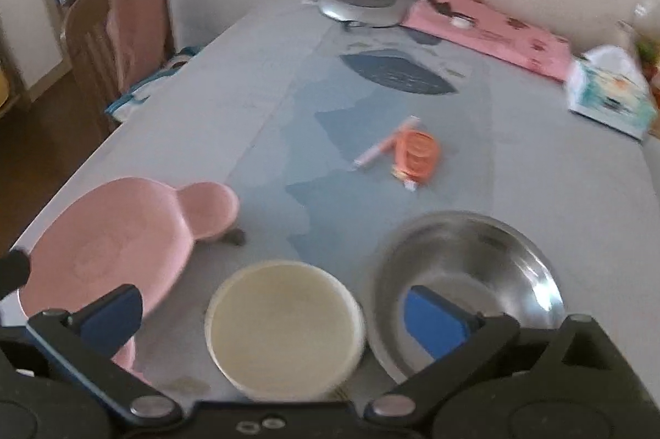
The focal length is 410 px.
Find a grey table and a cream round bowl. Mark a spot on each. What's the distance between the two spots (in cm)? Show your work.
Grey table: pixel (530, 128), depth ~ 53.7 cm
Cream round bowl: pixel (283, 326), depth ~ 31.2 cm
Gap across the image ~ 43.7 cm
Depth gap = 53.7 - 31.2 = 22.5 cm
Total distance = sqrt(gap across the image**2 + depth gap**2) = sqrt(43.7**2 + 22.5**2) = 49.2 cm
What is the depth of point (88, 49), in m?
0.859
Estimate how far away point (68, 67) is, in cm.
210.3
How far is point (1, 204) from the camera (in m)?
1.448
